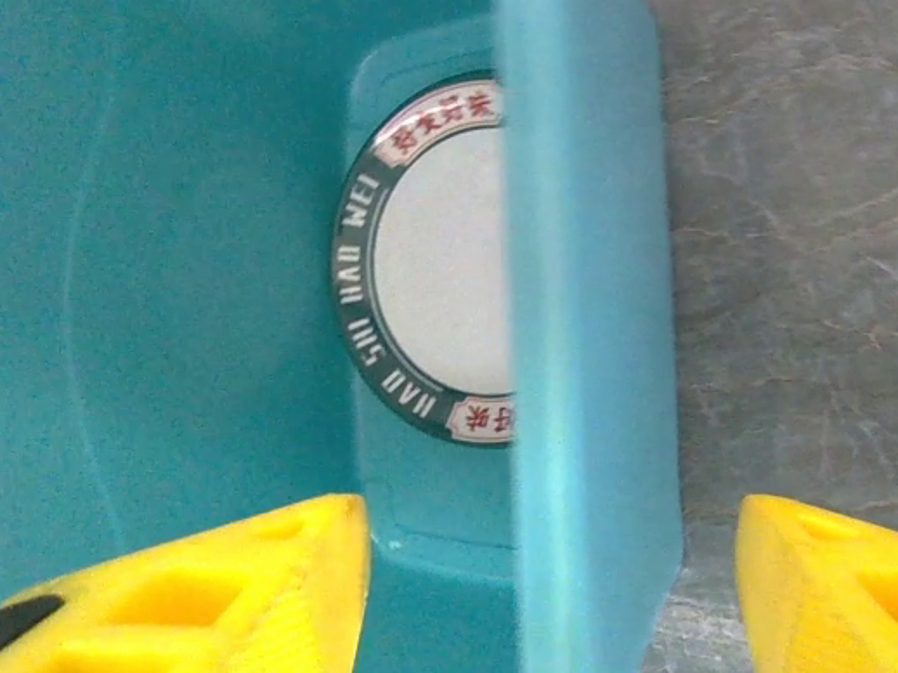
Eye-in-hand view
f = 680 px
What is the lateral distance, with direction, from the gripper tips to the teal rectangular plastic bin at [210, 30]? Round it. Don't use digits.
Answer: left: six inches
Say the depth of the teal rectangular plastic bin at [210, 30]. Round it. Don't use digits.
Answer: twelve inches
